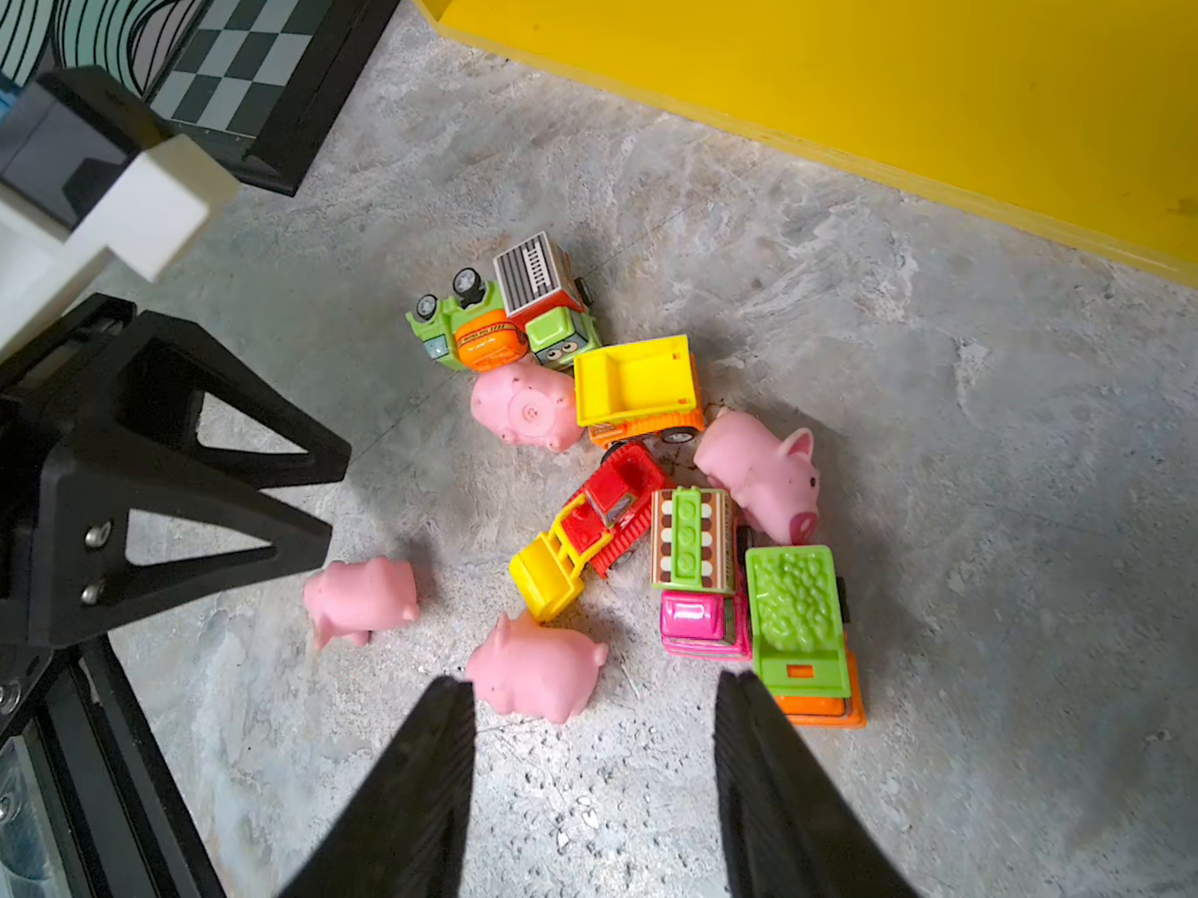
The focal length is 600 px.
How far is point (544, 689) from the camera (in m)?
0.195
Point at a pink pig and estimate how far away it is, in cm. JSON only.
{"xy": [765, 470], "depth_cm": 18.5}
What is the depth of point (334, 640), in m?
0.264
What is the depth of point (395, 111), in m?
0.365
